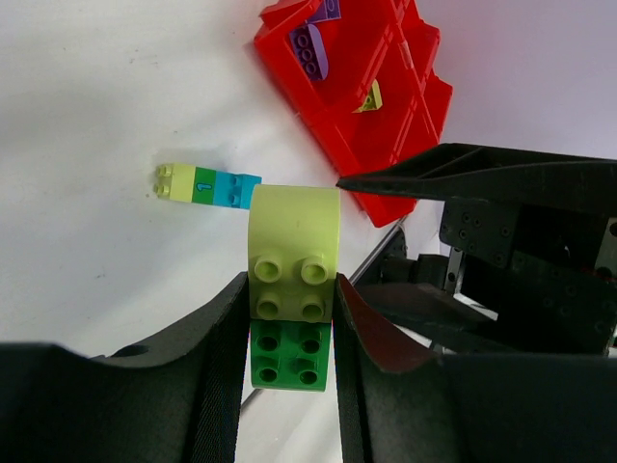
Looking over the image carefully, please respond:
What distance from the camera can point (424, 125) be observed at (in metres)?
0.618

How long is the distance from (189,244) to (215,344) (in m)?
0.298

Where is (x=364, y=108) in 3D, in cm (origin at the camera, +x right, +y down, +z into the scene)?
(8.8, -19.2, 57.5)

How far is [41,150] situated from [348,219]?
1.397ft

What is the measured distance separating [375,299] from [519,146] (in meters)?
0.669

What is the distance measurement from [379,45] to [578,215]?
376 mm

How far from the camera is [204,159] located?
14.53 inches

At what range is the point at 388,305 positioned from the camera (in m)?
0.195

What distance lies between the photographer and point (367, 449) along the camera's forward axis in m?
0.075

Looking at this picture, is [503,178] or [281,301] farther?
[503,178]

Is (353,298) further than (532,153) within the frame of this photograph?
No

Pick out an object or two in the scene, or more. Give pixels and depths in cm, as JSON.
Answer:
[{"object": "green brick", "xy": [290, 352], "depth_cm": 14.4}, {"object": "pale yellow arched brick", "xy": [294, 246], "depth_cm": 12.7}, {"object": "red tray", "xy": [386, 145], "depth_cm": 53.8}]

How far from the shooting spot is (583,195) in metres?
0.142

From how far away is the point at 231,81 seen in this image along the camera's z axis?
0.385 meters

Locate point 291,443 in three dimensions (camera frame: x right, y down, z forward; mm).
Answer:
(-23, 312, 559)

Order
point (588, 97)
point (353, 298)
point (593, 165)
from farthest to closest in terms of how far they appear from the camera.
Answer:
1. point (588, 97)
2. point (593, 165)
3. point (353, 298)

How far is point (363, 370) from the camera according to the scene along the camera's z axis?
0.076 m

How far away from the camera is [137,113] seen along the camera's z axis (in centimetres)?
31.0
